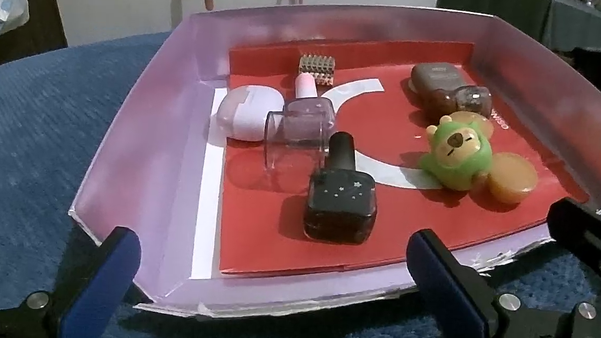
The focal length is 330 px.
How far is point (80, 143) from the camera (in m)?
0.232
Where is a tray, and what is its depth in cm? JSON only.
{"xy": [127, 140], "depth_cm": 13.9}
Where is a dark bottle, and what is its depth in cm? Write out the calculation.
Location: (340, 198)
Endpoints: (310, 182), (375, 193)
Size in the image = sqrt((375 - 310)^2 + (193 - 182)^2) = 66 px
Actual size ≈ 3.3 cm
Depth = focal length * actual size / size in the image = 330 * 3.3 / 66 = 16.5 cm
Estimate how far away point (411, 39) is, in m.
0.285
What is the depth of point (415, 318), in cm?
12.0
